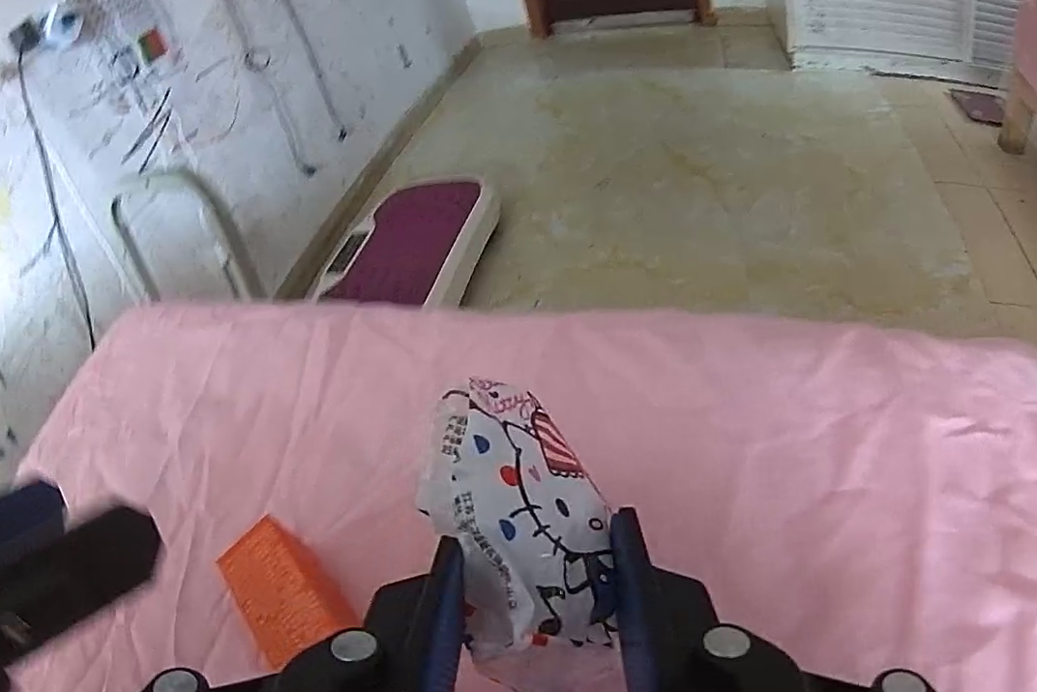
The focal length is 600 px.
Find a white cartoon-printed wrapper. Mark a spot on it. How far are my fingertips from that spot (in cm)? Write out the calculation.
Where the fingertips would meet: pixel (542, 550), depth ≈ 12.9 cm
White cartoon-printed wrapper: pixel (504, 485), depth ≈ 10.6 cm
Forward = object depth − fingertip depth = 10.6 − 12.9 = -2.3 cm
Right of the fingertips ≈ -0.7 cm
Down from the fingertips ≈ -1.9 cm
Straight-line distance = √(forward² + right² + down²) = √((-2.3)² + (-0.7)² + (-1.9)²) = 3.1 cm
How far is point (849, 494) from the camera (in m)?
0.142
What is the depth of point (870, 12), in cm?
163.2
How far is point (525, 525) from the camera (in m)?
0.103
